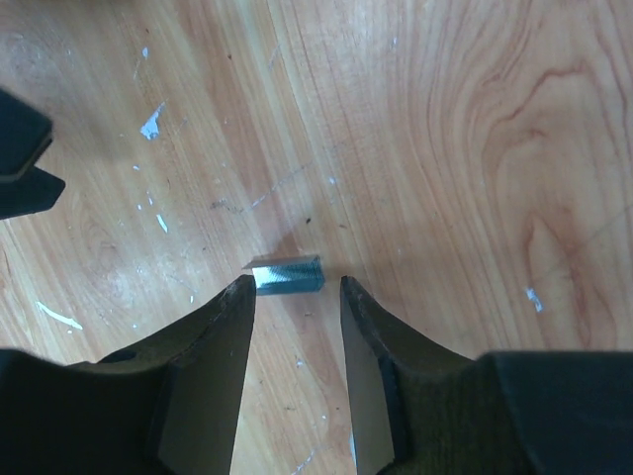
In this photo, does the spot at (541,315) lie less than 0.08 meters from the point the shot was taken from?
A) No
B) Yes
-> A)
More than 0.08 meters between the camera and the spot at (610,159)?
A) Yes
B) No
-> A)
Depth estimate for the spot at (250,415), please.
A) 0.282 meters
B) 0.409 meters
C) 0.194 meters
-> C)
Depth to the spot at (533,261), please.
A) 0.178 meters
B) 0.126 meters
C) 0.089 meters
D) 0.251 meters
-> B)
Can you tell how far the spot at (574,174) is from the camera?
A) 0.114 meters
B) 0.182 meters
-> A)
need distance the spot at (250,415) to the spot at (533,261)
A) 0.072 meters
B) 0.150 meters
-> B)
